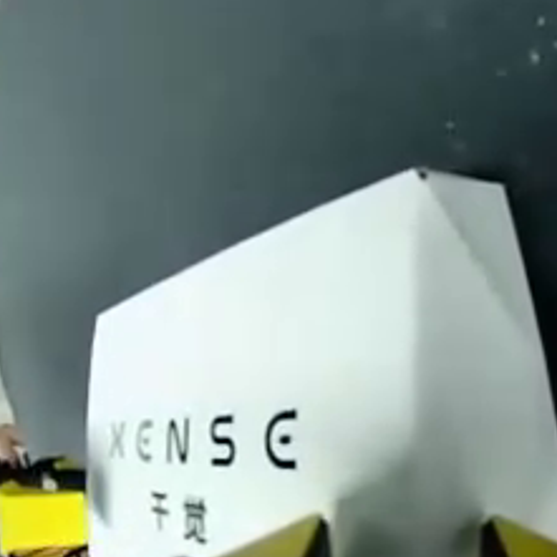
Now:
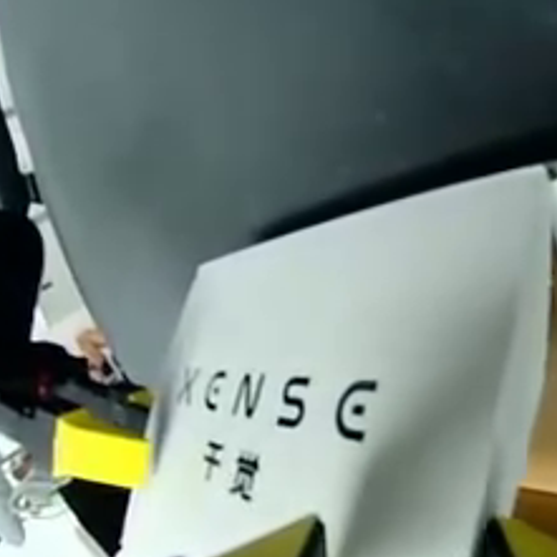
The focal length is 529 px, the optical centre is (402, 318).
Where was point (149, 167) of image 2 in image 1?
[79, 209]
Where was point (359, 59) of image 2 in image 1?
[273, 81]
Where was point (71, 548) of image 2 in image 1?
out of view
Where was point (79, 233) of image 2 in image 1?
[7, 288]
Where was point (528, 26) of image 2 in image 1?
[417, 34]
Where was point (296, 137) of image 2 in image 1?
[208, 162]
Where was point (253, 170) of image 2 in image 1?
[167, 201]
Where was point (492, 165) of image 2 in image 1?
[375, 166]
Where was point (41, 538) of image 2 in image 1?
out of view
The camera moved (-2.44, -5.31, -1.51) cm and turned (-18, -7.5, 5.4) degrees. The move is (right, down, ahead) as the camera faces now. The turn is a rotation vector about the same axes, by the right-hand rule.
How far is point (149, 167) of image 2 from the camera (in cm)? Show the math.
In image 1: (79, 209)
Lens distortion: too large to triangulate
Depth by eye ~ 32.7 cm
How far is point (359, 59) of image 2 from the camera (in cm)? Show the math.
In image 1: (273, 81)
Lens distortion: too large to triangulate
Depth by eye ~ 17.7 cm
